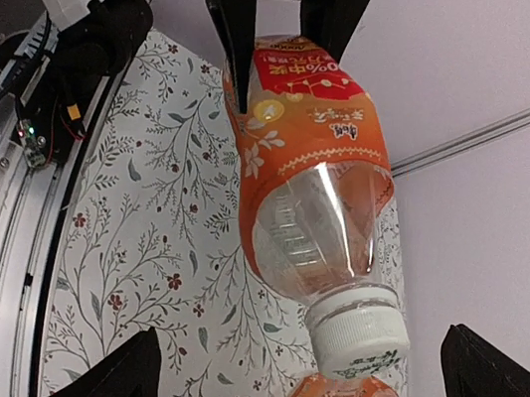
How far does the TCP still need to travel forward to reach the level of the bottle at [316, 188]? About 0.032 m
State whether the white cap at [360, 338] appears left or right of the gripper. Right
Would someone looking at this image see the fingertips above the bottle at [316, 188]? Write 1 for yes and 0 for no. 0
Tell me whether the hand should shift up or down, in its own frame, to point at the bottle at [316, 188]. Up
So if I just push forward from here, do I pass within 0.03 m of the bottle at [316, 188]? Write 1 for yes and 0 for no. 0
